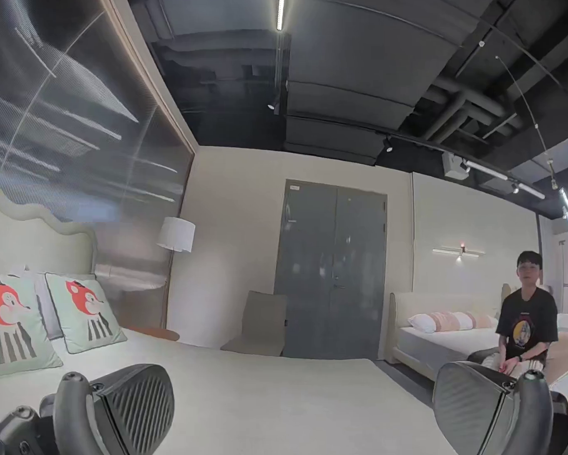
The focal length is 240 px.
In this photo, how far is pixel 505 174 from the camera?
94.65 inches

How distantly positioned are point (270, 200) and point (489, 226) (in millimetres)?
3746

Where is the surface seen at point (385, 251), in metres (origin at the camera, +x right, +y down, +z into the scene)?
(1.374, 0.315, 2.991)

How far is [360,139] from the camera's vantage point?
2789 millimetres

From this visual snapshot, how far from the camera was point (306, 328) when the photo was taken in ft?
9.020

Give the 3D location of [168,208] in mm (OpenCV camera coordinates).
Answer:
(-1421, -253, 2713)

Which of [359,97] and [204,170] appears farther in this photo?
[204,170]

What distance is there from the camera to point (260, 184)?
125.18 inches

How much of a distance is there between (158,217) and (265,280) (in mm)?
1489

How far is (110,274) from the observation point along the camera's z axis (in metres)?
1.643

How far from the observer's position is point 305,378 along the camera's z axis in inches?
36.92

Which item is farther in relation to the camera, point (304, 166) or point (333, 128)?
point (304, 166)

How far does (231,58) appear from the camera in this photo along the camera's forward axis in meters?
2.478

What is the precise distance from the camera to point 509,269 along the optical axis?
2904 millimetres

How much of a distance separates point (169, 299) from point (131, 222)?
125.5 cm

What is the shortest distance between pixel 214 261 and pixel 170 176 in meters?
1.192

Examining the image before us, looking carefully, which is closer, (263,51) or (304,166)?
(263,51)

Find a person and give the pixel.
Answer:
(525, 319)
